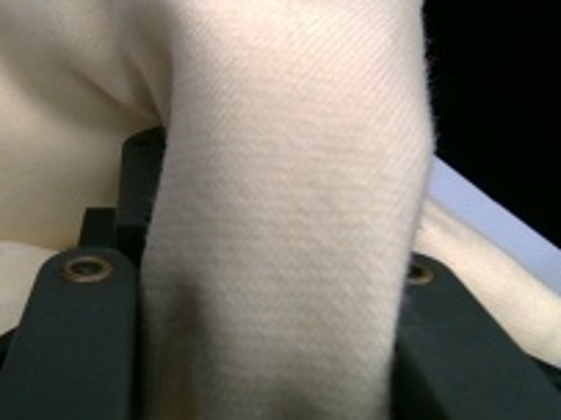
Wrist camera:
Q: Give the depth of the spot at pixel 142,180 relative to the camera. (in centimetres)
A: 9.2
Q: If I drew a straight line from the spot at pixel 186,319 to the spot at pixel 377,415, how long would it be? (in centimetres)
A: 2.4
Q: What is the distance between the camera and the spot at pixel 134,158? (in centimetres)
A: 9.7
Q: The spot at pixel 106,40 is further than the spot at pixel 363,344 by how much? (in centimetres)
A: 2.1
